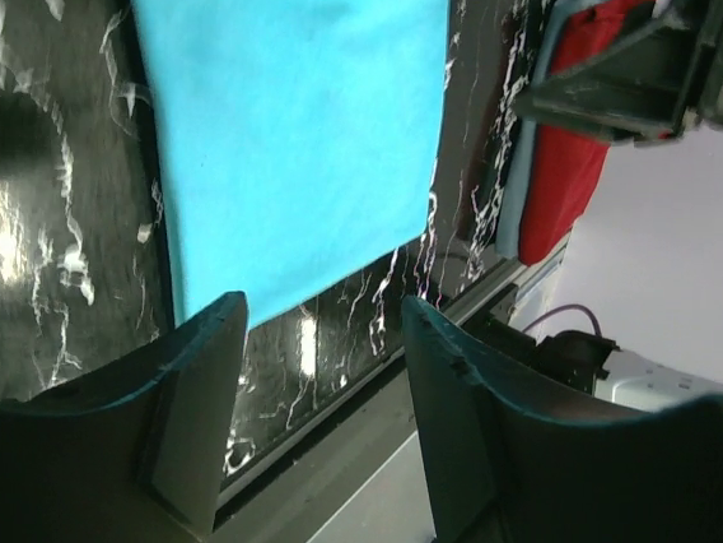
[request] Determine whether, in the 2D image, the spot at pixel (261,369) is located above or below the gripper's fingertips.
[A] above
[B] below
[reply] [B]
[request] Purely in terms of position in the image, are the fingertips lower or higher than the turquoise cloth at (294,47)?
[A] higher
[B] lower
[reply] [B]
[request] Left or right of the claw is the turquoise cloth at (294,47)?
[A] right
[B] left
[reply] [B]
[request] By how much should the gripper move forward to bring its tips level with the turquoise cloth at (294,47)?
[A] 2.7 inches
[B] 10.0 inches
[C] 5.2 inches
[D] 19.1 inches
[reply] [C]
